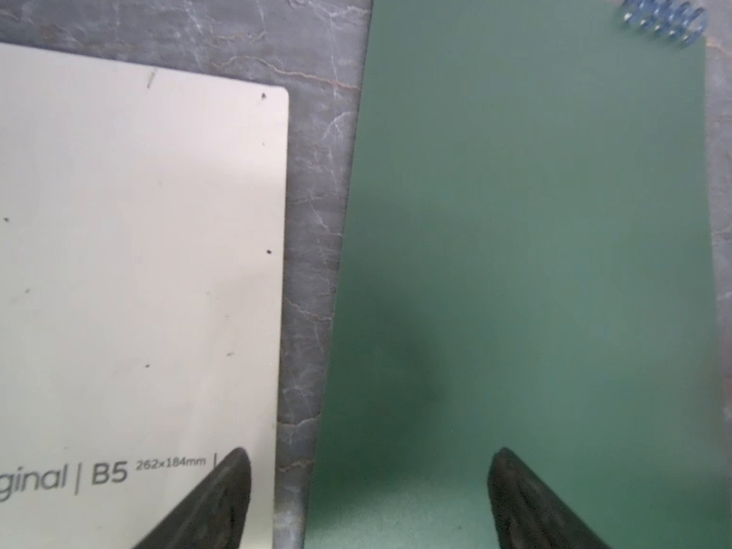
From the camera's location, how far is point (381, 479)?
0.113 metres

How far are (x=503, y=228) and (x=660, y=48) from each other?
14.6 cm

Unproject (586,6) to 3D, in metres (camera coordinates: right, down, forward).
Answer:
(0.116, -0.132, 0.166)

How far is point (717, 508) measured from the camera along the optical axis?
0.140 metres

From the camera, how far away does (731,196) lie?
0.173 metres

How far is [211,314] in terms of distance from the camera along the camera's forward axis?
0.350ft

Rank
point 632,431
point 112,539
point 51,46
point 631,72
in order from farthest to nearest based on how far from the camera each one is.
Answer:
1. point 631,72
2. point 632,431
3. point 51,46
4. point 112,539

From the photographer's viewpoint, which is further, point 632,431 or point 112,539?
point 632,431

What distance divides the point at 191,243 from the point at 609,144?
0.191m

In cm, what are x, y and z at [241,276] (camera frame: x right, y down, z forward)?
(-4.2, 0.1, 11.0)

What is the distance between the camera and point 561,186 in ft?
0.480

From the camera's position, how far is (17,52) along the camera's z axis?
0.104 meters

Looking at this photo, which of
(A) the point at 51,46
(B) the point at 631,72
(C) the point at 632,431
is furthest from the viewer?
(B) the point at 631,72

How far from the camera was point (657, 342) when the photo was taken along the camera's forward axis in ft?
0.476

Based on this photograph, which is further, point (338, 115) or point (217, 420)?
point (338, 115)

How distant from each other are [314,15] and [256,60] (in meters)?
0.033

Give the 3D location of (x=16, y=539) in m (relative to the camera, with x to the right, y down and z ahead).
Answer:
(-0.096, 0.068, 0.089)

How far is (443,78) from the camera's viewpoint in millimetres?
142

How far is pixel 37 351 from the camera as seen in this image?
96mm

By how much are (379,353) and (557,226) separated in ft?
0.321

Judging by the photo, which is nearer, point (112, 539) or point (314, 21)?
point (112, 539)

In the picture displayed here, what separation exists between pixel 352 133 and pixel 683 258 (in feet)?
0.564

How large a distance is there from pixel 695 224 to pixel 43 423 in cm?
27.8
